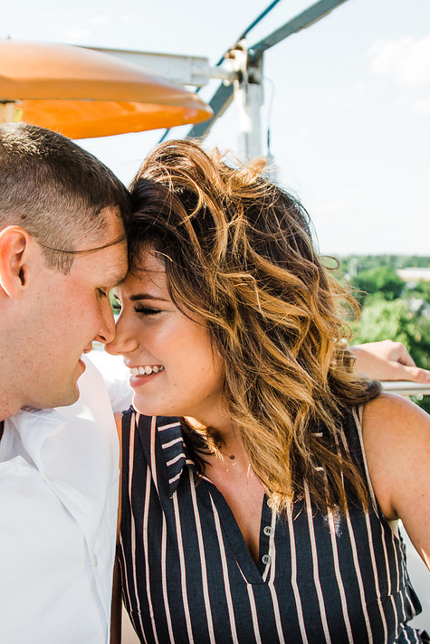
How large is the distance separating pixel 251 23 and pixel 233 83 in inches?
20.3

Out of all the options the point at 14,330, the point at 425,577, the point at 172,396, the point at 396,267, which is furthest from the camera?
the point at 396,267

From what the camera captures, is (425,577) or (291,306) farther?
(425,577)

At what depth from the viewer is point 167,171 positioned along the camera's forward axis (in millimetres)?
1870

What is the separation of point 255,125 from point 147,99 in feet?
9.98

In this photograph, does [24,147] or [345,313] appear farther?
[345,313]

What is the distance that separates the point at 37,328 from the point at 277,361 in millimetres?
555

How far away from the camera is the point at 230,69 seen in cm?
676

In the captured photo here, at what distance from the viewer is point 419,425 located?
174 centimetres

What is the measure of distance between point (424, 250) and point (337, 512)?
157 ft

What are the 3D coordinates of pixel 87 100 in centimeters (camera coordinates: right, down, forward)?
(-67, -115, 429)

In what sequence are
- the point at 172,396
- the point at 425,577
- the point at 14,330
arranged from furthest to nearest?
1. the point at 425,577
2. the point at 172,396
3. the point at 14,330

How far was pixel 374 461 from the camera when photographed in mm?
1730

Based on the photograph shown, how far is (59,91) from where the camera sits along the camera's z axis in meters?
3.60

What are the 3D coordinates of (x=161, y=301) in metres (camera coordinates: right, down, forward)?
(-0.12, -0.05, 1.80)

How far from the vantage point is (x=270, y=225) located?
1.92m

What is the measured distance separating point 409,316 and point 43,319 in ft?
109

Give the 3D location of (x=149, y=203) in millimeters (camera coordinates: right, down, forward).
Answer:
(-145, -262, 1835)

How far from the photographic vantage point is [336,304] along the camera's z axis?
200 cm

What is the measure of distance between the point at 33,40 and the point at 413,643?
3.24m

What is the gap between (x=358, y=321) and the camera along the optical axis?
2.14m

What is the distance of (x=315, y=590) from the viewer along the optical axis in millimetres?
1663

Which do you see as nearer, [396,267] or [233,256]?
[233,256]
